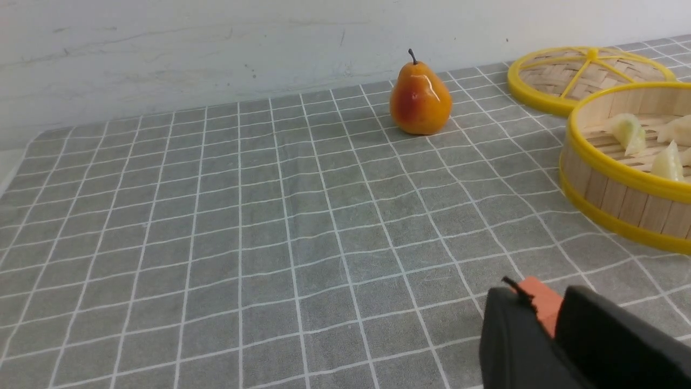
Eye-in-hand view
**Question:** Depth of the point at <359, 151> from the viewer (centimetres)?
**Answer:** 62.2 centimetres

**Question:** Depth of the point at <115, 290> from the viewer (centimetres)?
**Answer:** 44.5 centimetres

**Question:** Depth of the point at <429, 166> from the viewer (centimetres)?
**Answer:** 57.7 centimetres

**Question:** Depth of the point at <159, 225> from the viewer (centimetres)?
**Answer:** 52.3 centimetres

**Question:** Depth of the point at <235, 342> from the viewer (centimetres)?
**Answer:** 38.6 centimetres

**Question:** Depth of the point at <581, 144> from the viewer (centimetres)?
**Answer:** 46.6 centimetres

